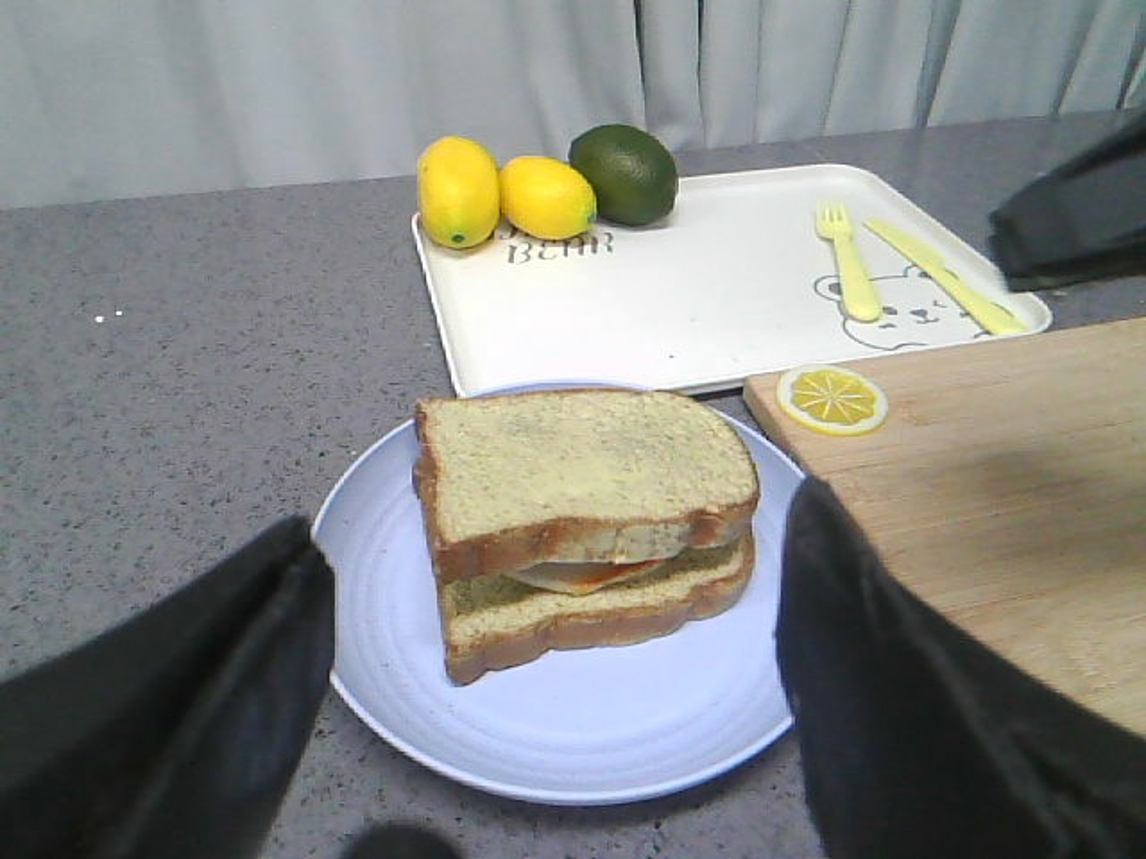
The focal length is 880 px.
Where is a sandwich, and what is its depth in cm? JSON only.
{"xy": [586, 510], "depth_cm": 33.7}
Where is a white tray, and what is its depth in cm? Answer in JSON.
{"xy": [702, 299], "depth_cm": 58.1}
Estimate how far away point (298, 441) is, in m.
0.462
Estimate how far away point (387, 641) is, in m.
0.352
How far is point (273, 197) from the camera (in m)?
0.697
